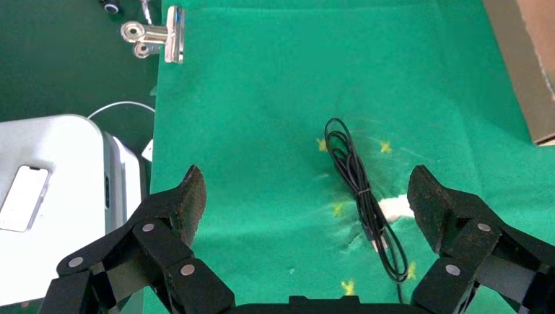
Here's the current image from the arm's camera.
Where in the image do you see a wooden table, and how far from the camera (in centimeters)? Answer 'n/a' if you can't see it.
n/a
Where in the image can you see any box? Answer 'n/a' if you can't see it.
(532, 57)
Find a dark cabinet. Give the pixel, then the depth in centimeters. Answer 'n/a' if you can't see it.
n/a
